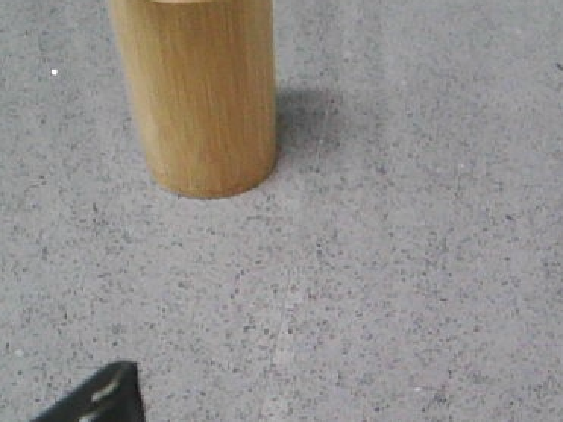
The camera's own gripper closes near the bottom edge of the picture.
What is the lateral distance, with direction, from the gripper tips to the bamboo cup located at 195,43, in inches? 3.8 to the left
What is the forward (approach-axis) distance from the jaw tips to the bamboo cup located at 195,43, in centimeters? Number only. 26.8
